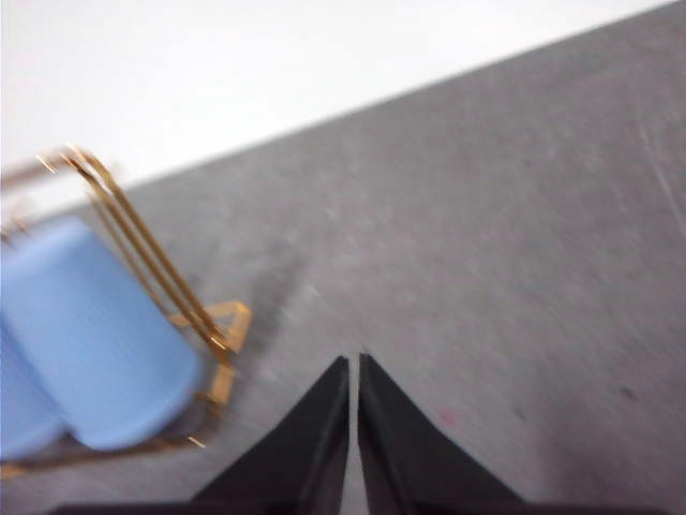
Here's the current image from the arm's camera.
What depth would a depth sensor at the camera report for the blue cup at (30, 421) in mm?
Looks like 299 millimeters.
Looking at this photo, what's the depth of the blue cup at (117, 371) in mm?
I'd estimate 265 millimeters.
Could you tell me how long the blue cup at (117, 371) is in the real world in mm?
It's about 132 millimeters long.
